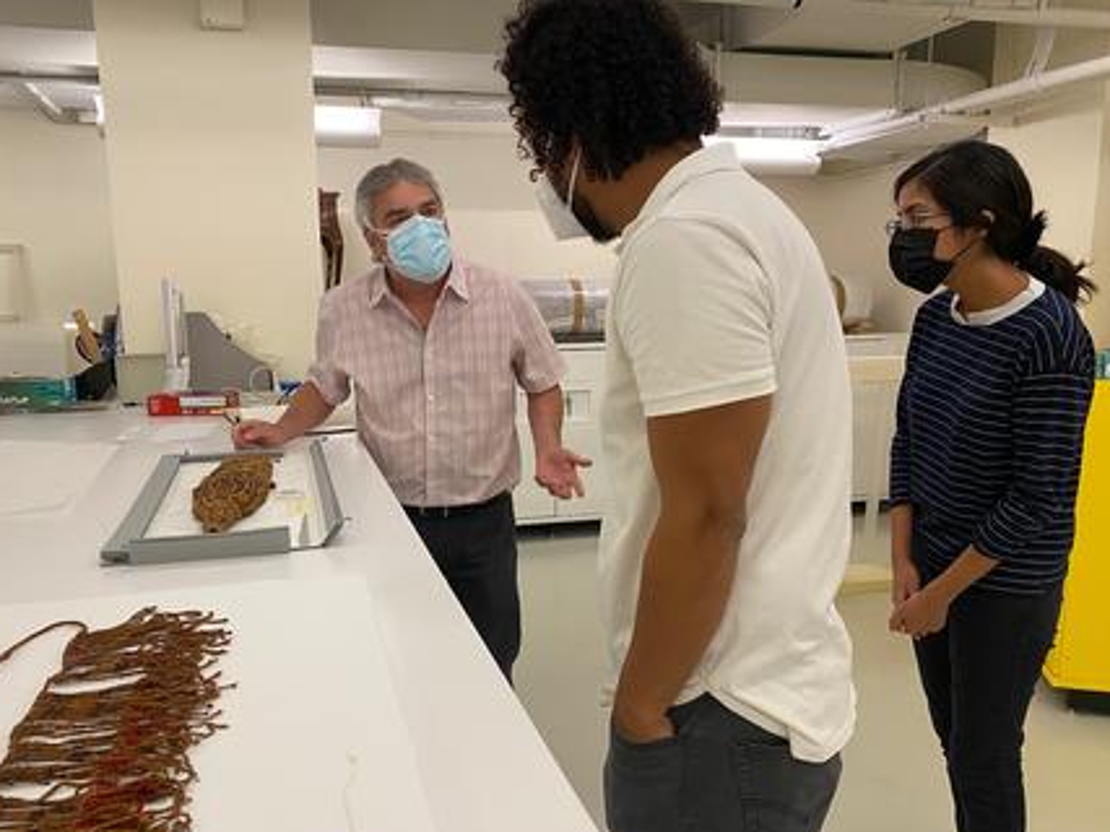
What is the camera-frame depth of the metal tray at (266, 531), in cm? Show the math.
Opposite edges: (101, 548), (342, 521)
Physical size across the line of sight ≈ 37.9 cm
Size in pixels = √((342 − 101)² + (548 − 521)²) = 243 px
Focal length ≈ 900 px
Distance from the camera = focal length × physical size ÷ size in pixels = 900 × 37.9 ÷ 243 = 140.4 cm
